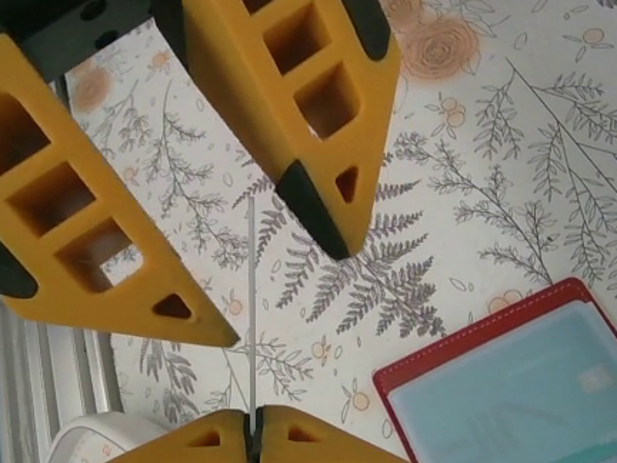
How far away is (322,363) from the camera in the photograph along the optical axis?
0.295 m

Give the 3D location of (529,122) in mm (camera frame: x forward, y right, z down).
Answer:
(300, 112, -56)

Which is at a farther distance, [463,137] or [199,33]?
[463,137]

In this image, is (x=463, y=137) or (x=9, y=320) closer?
(x=463, y=137)

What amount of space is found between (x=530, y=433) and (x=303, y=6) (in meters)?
0.216

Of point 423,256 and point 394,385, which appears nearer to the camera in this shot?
point 394,385

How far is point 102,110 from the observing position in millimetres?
421

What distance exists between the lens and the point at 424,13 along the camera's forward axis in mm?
345

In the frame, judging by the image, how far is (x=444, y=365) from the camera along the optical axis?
0.266m

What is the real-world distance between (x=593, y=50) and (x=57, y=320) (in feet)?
0.993

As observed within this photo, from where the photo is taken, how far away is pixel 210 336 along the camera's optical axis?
0.096 m

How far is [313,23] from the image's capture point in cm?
9.6

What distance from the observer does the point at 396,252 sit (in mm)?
301

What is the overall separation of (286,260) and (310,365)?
0.199ft

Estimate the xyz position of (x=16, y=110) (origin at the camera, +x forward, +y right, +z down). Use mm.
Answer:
(82, -45, -19)

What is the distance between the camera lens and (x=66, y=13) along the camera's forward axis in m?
0.114

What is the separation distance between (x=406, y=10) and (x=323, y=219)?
0.286 m
